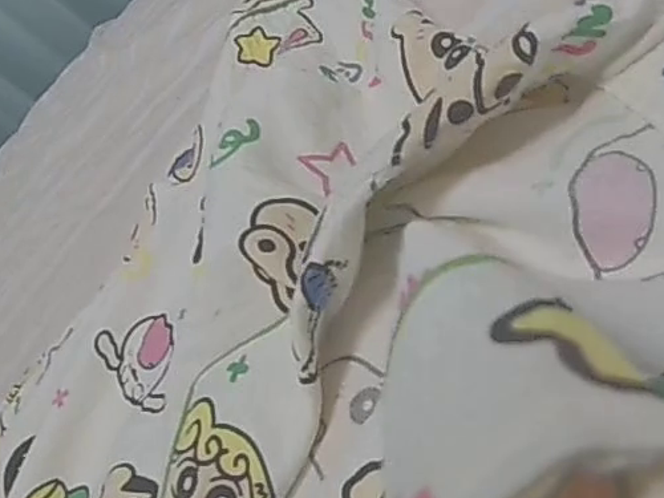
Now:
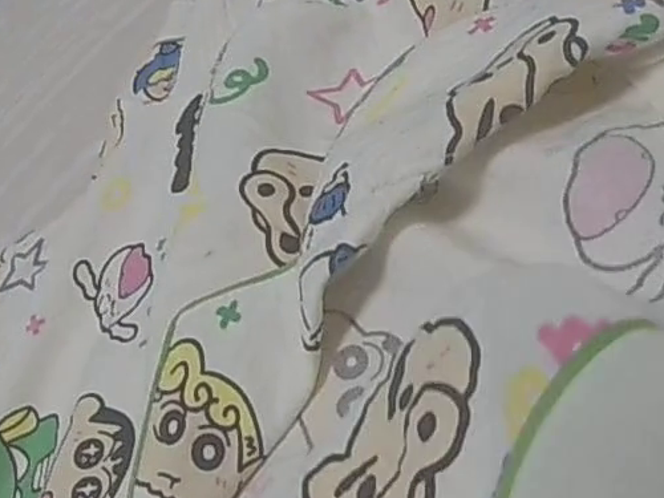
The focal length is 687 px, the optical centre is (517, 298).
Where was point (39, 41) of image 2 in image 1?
[22, 230]
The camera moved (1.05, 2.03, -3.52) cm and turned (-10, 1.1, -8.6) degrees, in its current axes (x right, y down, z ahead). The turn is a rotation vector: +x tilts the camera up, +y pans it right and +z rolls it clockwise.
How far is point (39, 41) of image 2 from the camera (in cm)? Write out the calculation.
In image 1: (22, 230)
Lens distortion: too large to triangulate
Depth ≈ 55.1 cm
